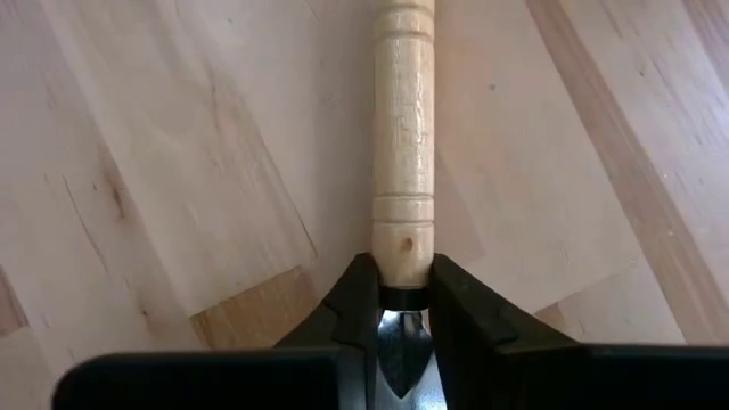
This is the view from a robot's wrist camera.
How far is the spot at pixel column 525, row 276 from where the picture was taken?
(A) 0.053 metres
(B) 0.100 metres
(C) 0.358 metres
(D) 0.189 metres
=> (B) 0.100 metres
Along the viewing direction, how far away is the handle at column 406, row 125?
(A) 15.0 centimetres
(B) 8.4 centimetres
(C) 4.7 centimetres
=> (B) 8.4 centimetres
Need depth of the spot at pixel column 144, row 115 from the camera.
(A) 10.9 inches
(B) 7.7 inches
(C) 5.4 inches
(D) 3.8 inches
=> (D) 3.8 inches
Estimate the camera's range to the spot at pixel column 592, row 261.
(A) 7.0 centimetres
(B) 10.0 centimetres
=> (B) 10.0 centimetres
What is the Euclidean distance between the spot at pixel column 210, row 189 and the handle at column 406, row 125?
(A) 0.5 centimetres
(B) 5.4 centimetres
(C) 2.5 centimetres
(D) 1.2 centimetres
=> (B) 5.4 centimetres
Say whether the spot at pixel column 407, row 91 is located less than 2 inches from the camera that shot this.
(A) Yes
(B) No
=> (B) No
